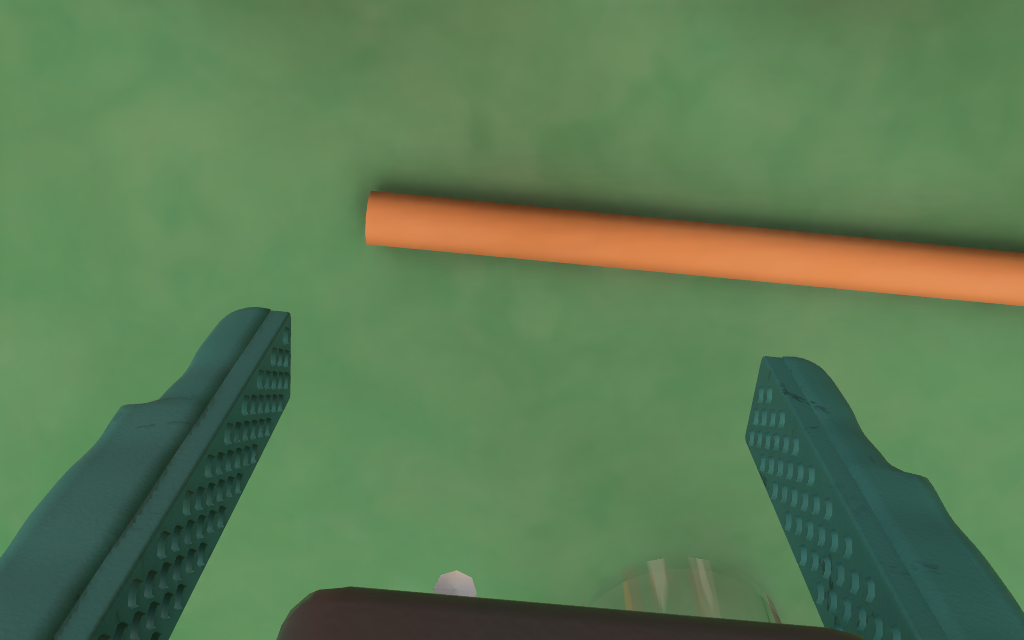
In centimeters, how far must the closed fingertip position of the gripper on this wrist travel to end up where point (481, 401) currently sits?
14.0

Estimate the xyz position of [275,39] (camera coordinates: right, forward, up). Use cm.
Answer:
(-6.6, 26.6, 7.8)

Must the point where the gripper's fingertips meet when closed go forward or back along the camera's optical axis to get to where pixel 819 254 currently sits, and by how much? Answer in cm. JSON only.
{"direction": "forward", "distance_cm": 10.2}

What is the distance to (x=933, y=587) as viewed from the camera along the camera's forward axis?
107mm

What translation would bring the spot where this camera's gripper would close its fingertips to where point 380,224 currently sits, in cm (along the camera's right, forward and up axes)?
(-3.9, 10.1, 3.7)

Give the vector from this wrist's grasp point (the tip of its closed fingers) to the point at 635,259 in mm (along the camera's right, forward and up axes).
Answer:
(33, 103, 27)

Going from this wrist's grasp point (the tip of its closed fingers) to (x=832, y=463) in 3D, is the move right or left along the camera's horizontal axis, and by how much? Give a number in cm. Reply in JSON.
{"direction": "right", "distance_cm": 4.2}

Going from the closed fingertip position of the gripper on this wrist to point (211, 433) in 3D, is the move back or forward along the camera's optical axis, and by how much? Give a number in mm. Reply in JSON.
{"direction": "back", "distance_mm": 44}

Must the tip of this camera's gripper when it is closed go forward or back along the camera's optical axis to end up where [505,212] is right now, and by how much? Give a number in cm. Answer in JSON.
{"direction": "forward", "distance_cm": 10.2}

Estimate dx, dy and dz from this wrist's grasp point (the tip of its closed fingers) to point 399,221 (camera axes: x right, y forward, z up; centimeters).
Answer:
(-3.3, 10.0, 3.7)

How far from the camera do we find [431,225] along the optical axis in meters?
0.269

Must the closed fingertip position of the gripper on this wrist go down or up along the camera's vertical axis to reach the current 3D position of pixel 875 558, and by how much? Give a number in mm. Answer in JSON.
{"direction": "down", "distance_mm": 18}

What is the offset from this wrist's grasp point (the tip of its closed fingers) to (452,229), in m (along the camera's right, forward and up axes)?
(-0.019, 0.101, 0.035)

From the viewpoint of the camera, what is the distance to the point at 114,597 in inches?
3.71

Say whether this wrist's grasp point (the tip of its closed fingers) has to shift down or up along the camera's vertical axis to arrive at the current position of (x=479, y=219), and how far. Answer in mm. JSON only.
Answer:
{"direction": "up", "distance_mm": 38}

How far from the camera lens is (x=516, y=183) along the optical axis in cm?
28.0

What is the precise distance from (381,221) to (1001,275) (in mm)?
176

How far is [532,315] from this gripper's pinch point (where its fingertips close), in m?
0.128
